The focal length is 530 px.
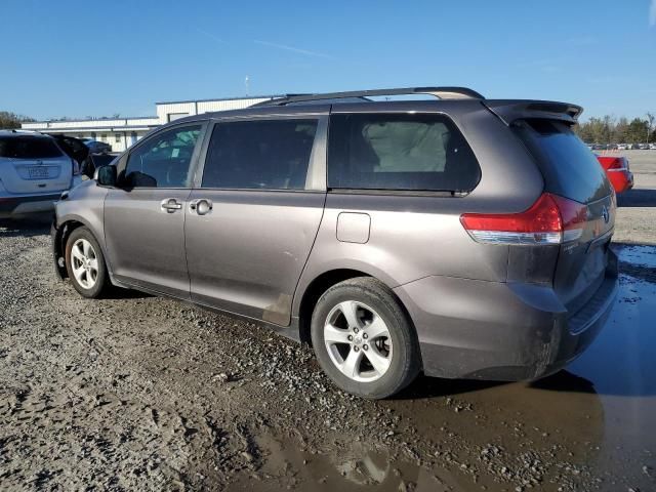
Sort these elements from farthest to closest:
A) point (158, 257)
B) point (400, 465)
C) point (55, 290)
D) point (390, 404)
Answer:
1. point (55, 290)
2. point (158, 257)
3. point (390, 404)
4. point (400, 465)

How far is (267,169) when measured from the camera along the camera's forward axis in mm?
3822

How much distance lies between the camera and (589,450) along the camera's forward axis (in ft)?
9.30

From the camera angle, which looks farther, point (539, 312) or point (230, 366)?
point (230, 366)

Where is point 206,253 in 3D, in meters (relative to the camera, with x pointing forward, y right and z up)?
(4.00, -0.92, -0.06)

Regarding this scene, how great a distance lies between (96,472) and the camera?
2584mm

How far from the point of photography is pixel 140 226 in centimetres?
450

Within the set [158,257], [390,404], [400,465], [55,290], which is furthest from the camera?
[55,290]

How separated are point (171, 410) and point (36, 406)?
826 millimetres

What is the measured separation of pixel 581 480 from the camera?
2586 mm

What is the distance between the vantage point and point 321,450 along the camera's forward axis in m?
2.81

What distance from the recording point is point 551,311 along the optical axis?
2734 mm

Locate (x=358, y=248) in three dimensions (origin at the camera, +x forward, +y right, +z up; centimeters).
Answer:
(318, 18, -2)

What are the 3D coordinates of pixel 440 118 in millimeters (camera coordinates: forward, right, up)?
(3125, 665, 756)

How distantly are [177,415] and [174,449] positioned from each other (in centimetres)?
35

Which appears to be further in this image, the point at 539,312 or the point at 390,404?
the point at 390,404

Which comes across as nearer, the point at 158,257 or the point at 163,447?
the point at 163,447

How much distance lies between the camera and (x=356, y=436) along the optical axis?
2949mm

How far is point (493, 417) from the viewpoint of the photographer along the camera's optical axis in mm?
3166

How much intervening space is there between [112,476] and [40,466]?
1.25 ft

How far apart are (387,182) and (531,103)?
977 mm

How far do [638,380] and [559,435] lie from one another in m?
1.01

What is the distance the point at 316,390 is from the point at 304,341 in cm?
35
